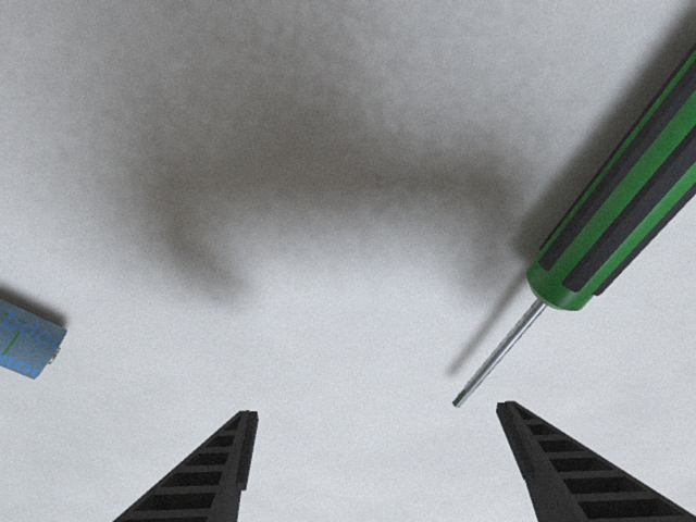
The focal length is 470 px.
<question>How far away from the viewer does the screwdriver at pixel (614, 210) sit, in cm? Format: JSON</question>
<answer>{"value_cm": 11.5}</answer>
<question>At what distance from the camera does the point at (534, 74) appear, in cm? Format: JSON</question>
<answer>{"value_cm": 11.0}</answer>
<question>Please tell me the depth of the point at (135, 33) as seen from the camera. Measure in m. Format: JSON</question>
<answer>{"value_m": 0.104}</answer>
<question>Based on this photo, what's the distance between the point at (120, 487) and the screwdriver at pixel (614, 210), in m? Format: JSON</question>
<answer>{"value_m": 0.256}</answer>
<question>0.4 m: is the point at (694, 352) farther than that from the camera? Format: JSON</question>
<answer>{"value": false}</answer>
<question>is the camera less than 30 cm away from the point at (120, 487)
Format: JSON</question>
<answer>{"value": true}</answer>
